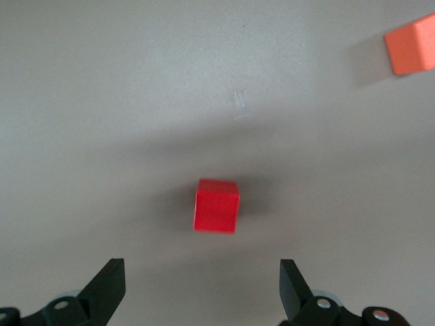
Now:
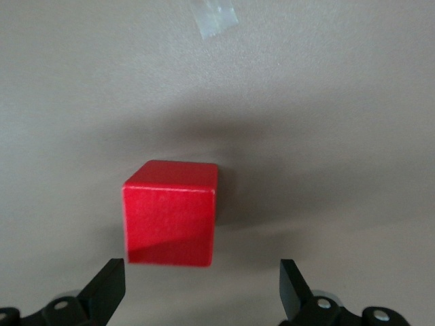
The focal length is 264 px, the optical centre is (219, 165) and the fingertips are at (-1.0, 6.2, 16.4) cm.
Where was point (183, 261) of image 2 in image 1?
[221, 230]
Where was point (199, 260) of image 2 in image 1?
[229, 230]
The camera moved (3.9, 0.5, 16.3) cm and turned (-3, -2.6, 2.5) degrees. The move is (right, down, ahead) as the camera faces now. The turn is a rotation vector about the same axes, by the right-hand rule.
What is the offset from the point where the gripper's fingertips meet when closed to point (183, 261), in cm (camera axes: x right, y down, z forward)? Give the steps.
Same point in image 1: (221, 230)
Lens distortion: small
Corrected for the turn = (221, 230) rotated by (3, 2.6, -2.5) degrees = (235, 215)
Parallax in x = 235 - 183 = 52 px
Pixels from centre = 235 - 219 = 16 px
Depth = (focal length * move right - pixels from centre * move ahead) / parallax = (264 * 3.9 - 16 * 16.3) / 52 = (1029.6 - 260.8) / 52 = 768.8 / 52 = 14.8 cm
Right of the camera = (x - centre x) * depth / focal length = (183 - 219) * 14.8 / 264 = -2.0 cm
Down from the camera = (y - centre y) * depth / focal length = (261 - 165) * 14.8 / 264 = 5.4 cm
From the fingertips = (right, down, depth) - fingertips = (-2.0, 5.4, 14.8) - (-1.0, 6.2, 16.4) = (-1.0, -0.8, -1.6) cm
Between the fingers? maybe
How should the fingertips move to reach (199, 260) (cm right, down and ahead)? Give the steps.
Same point in image 1: (229, 230)
Lens distortion: small
Corrected for the turn = (229, 230) rotated by (3, 2.6, -2.5) degrees = (243, 215)
Parallax in y = 215 - 260 = -45 px
Pixels from centre = 215 - 165 = 50 px
Depth = (focal length * move down - pixels from centre * move ahead) / parallax = (264 * 0.5 - 50 * 16.3) / (-45) = (132 - 815) / (-45) = -683 / (-45) = 15.2 cm
Right of the camera = (x - centre x) * depth / focal length = (199 - 219) * 15.2 / 264 = -1.2 cm
Down from the camera = (y - centre y) * depth / focal length = (260 - 165) * 15.2 / 264 = 5.5 cm
From the fingertips = (right, down, depth) - fingertips = (-1.2, 5.5, 15.2) - (-1.0, 6.2, 16.4) = (-0.2, -0.7, -1.2) cm
Between the fingers? yes
